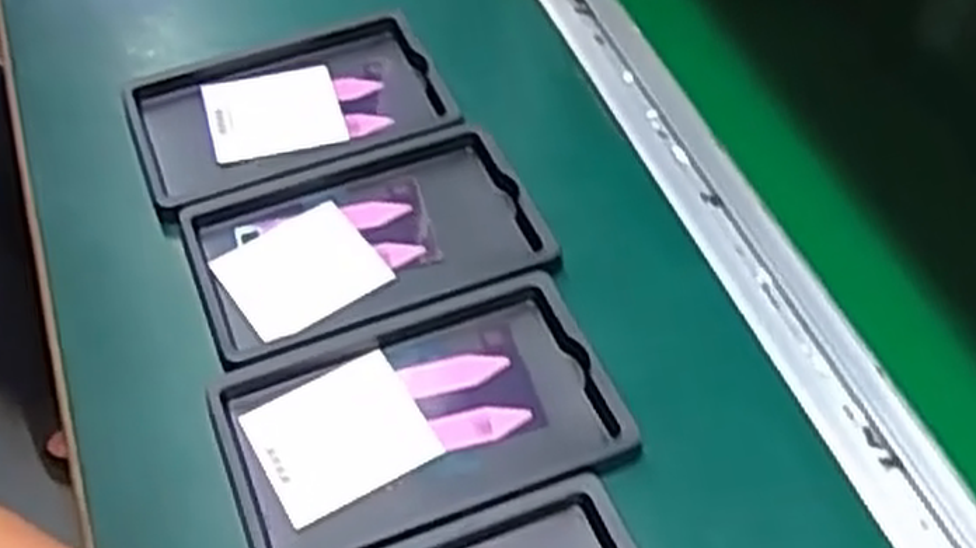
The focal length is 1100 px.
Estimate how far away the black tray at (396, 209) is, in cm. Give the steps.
Endpoints: (202, 295), (527, 194)
True size ≈ 16.0 cm
Apparent size = √((527 - 202)² + (295 - 194)²) = 340 px
Depth = focal length × true size / apparent size = 1100 × 16.0 / 340 = 51.8 cm
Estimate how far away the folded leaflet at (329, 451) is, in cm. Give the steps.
Endpoints: (264, 476), (413, 398)
True size ≈ 7.0 cm
Apparent size = √((413 - 264)² + (476 - 398)²) = 168 px
Depth = focal length × true size / apparent size = 1100 × 7.0 / 168 = 45.8 cm
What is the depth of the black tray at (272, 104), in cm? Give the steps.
Endpoints: (139, 158), (428, 59)
True size ≈ 16.0 cm
Apparent size = √((428 - 139)² + (158 - 59)²) = 305 px
Depth = focal length × true size / apparent size = 1100 × 16.0 / 305 = 57.7 cm
